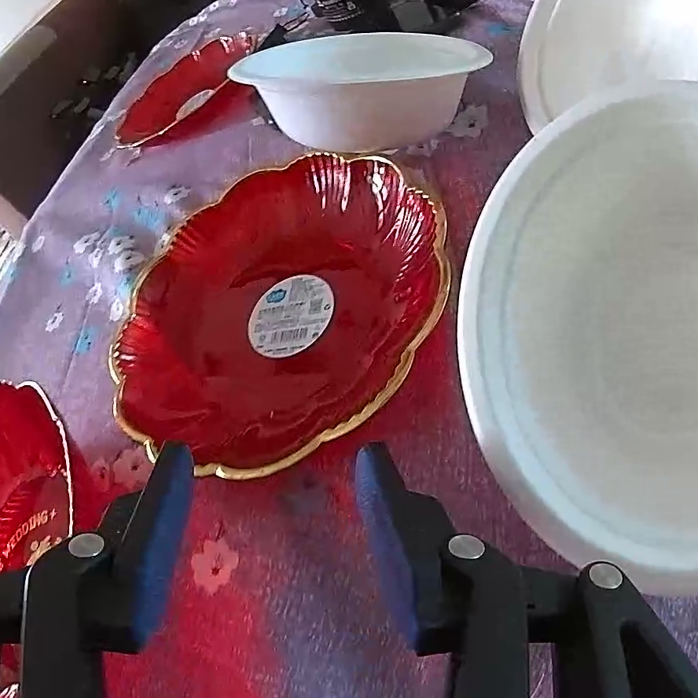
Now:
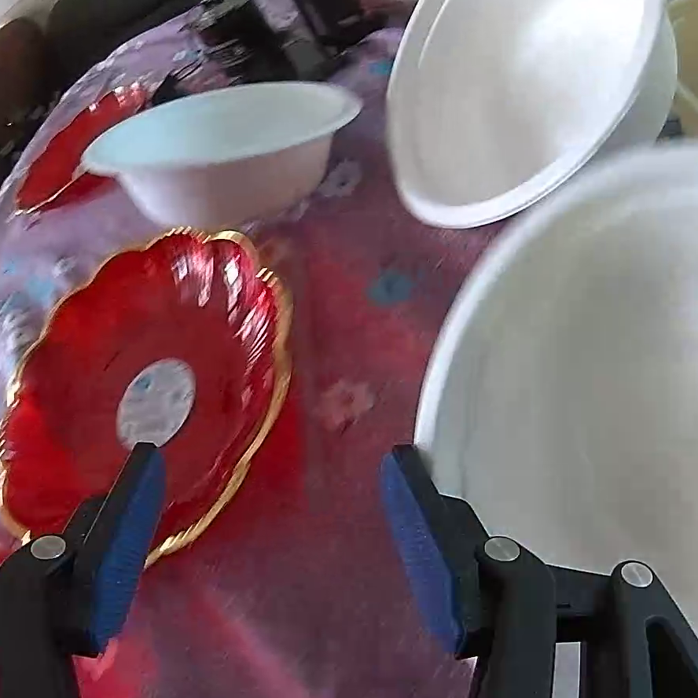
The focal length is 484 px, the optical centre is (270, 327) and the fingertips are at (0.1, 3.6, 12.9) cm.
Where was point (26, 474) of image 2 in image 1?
[146, 380]
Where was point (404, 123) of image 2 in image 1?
[533, 73]
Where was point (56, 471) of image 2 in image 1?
[181, 376]
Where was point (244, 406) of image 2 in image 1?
[396, 311]
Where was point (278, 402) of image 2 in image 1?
[442, 299]
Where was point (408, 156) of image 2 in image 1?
[537, 102]
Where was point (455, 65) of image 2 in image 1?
[579, 28]
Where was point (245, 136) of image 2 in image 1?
[385, 70]
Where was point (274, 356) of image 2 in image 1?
[432, 262]
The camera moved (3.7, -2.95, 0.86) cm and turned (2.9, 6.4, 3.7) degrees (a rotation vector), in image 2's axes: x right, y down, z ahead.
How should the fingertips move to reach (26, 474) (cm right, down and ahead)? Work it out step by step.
Same point in image 1: (146, 380)
Lens distortion: too large to triangulate
Depth: about 20.3 cm
Right of the camera: about -11.7 cm
Down from the camera: about 7.0 cm
From the fingertips = (right, down, depth) - fingertips = (-11.7, 7.0, 20.3) - (0.1, 3.6, 12.9) = (-11.8, 3.4, 7.4) cm
Between the fingers? no
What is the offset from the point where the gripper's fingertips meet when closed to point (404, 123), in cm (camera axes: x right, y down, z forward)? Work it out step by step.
Same point in image 1: (533, 73)
Lens distortion: too large to triangulate
Depth: about 20.0 cm
Right of the camera: about 6.1 cm
Down from the camera: about -9.3 cm
From the fingertips = (right, down, depth) - fingertips = (6.1, -9.3, 20.0) - (0.1, 3.6, 12.9) = (6.0, -12.9, 7.1) cm
Between the fingers? no
